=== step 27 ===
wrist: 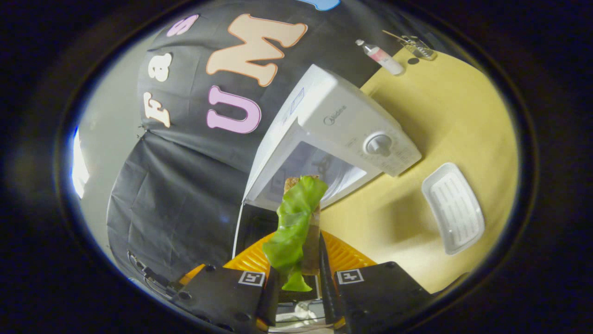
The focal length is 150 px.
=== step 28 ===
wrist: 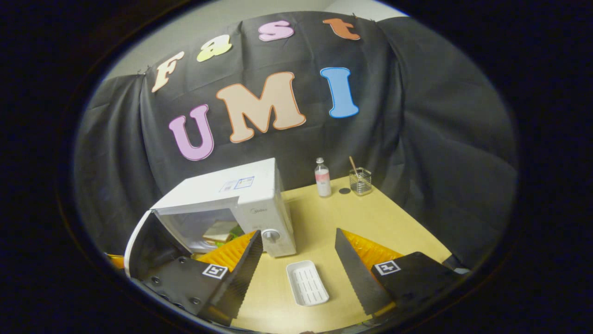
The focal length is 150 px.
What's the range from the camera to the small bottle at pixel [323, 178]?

0.606 m

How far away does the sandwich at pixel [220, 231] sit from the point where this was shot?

0.400 m

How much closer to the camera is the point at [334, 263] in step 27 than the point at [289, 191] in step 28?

0.671 m

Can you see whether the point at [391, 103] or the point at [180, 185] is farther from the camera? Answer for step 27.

the point at [180, 185]

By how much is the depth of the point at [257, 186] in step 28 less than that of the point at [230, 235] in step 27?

0.683 m

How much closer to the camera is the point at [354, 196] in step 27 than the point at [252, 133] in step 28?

0.288 m

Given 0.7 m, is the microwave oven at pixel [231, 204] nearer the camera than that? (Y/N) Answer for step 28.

Y

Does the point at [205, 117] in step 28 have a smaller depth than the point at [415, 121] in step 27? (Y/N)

N

